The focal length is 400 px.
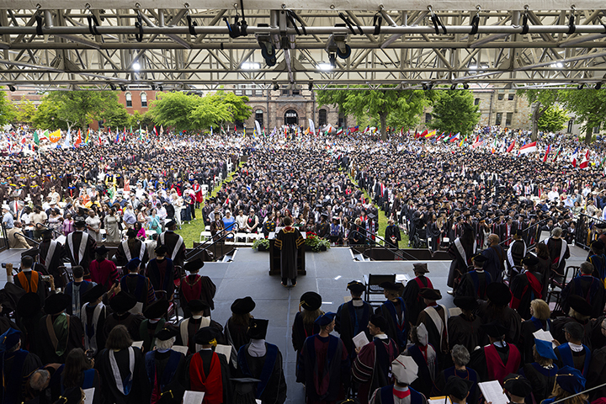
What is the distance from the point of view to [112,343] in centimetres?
383

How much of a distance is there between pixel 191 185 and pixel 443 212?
12.0m

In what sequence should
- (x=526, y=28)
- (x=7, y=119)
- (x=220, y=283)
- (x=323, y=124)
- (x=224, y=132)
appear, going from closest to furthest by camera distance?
(x=526, y=28), (x=220, y=283), (x=7, y=119), (x=224, y=132), (x=323, y=124)

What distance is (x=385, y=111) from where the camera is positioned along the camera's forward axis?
121 ft

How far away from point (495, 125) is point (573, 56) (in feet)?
194

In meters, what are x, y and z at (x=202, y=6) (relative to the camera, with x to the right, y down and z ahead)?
(-1.37, -2.67, 5.44)

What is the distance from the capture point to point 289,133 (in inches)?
1821

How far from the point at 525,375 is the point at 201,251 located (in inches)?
307

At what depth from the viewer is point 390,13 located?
1212cm

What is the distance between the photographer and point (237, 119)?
201 feet

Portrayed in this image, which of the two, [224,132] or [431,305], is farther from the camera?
[224,132]

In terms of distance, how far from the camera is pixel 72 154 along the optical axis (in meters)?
29.3

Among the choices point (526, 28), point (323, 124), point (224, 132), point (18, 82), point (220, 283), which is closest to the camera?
point (526, 28)

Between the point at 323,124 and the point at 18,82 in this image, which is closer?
the point at 18,82

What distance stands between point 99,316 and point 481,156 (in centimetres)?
3160

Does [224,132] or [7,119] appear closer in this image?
[7,119]

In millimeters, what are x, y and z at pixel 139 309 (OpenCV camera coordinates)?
(-2357, 1545, 5750)

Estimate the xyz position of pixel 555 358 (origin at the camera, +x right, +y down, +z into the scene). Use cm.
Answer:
(242, 149, 381)

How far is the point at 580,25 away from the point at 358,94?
31.0 meters

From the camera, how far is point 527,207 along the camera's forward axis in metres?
14.2

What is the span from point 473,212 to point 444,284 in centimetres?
643

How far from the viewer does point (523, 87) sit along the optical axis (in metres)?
17.6

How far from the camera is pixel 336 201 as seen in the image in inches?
606
